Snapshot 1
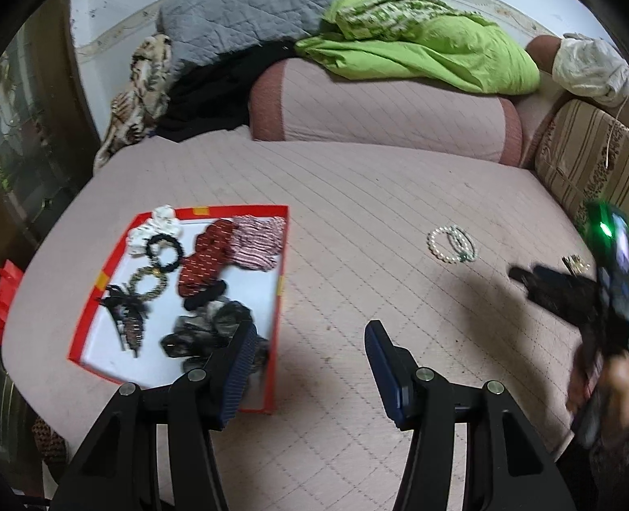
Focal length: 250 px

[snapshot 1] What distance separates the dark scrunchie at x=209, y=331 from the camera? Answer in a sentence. It's 19.3 cm away.
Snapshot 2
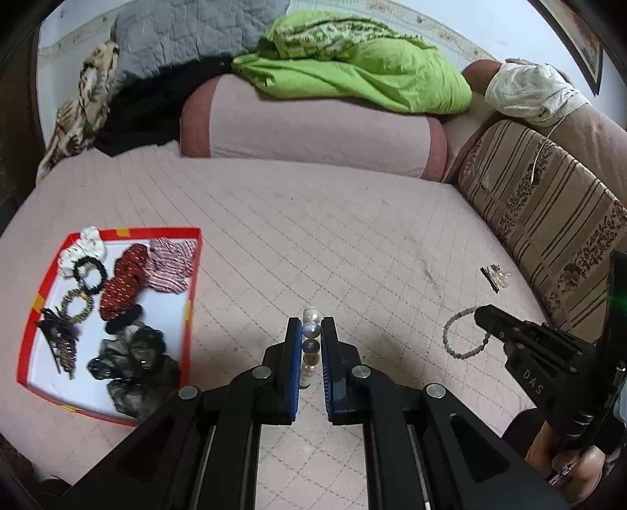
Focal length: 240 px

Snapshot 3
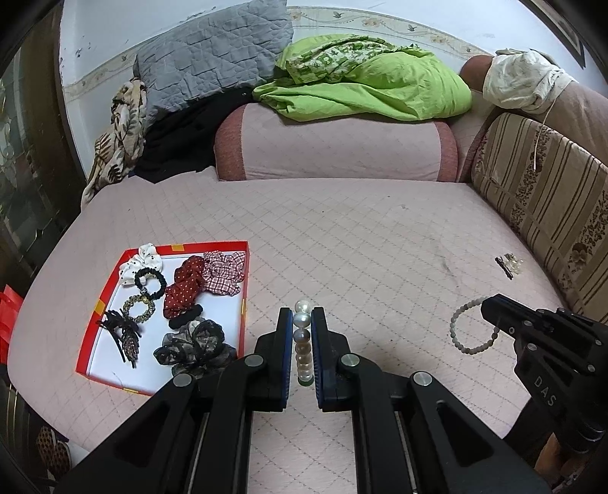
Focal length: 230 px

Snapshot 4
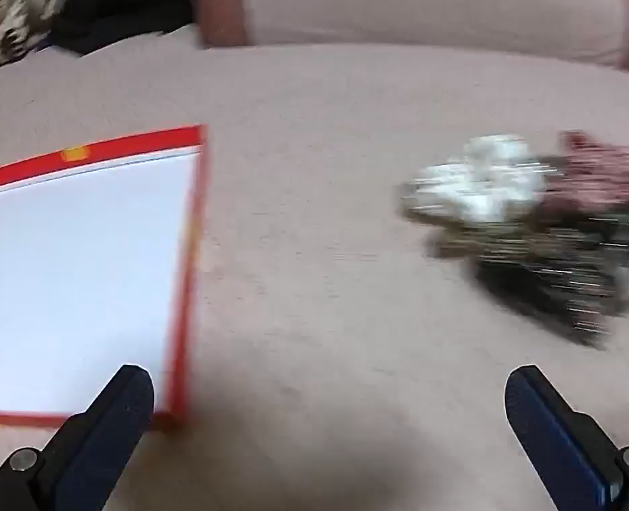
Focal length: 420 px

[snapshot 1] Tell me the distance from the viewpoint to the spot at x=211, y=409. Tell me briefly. 6.1 cm or so.
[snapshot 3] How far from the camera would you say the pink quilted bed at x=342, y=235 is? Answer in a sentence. The depth is 44.7 cm.
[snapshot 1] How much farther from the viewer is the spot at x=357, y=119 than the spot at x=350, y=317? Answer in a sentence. The spot at x=357, y=119 sits 28.4 cm further back.
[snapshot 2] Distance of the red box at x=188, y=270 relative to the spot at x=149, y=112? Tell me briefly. Around 54.5 cm, point to point.
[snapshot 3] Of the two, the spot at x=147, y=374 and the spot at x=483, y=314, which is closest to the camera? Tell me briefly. Going with the spot at x=483, y=314.
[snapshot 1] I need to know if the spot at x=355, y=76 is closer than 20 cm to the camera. no
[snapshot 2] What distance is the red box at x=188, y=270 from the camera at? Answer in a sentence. It's about 27.4 cm away.
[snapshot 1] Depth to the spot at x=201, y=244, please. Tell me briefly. About 26.7 cm from the camera.
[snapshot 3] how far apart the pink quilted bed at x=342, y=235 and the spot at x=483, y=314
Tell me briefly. Just about 32.7 cm.
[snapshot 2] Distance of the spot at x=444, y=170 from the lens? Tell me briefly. About 68.8 cm from the camera.
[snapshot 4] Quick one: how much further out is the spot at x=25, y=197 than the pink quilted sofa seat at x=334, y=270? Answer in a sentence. It's 7.1 cm farther away.
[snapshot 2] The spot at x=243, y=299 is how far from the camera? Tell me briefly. Roughly 28.8 cm from the viewpoint.
